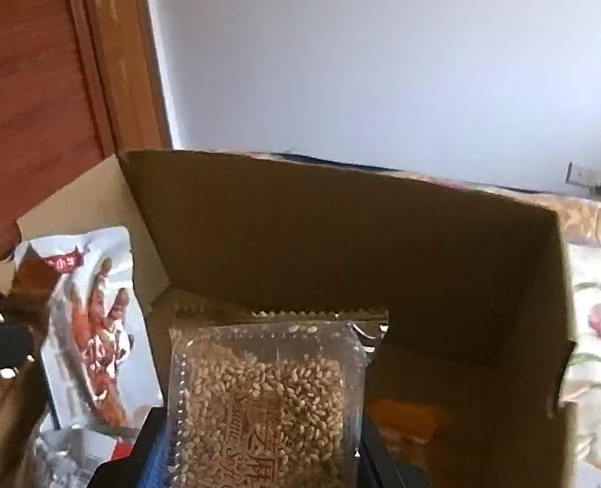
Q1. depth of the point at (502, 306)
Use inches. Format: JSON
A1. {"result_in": 10.5}

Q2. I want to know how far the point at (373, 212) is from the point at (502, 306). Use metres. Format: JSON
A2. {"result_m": 0.096}

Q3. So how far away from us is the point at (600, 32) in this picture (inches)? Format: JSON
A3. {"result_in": 52.1}

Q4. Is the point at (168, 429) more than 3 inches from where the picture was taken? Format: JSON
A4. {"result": true}

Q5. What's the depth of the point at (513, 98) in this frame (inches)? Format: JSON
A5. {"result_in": 62.9}

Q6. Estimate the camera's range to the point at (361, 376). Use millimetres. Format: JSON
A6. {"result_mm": 109}

